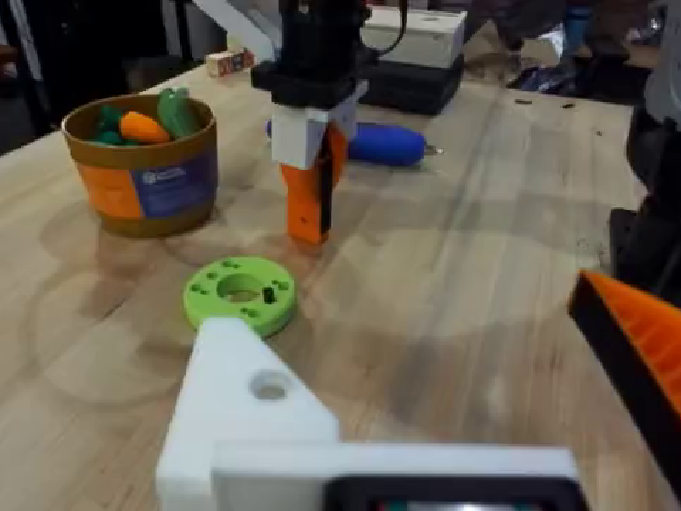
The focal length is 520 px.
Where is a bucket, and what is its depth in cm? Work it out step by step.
Position in the image: (144, 159)
Edges: (77, 170), (217, 161)
Size in the image = sqrt((217 - 77)^2 + (170 - 161)^2) = 140 px
Physical size: about 12.3 cm
Depth = focal length * physical size / size in the image = 520 * 12.3 / 140 = 45.7 cm
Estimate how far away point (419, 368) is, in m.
0.380
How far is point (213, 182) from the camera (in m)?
0.514
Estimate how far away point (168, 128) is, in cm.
51.7
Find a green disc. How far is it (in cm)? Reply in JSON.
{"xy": [241, 293], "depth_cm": 43.5}
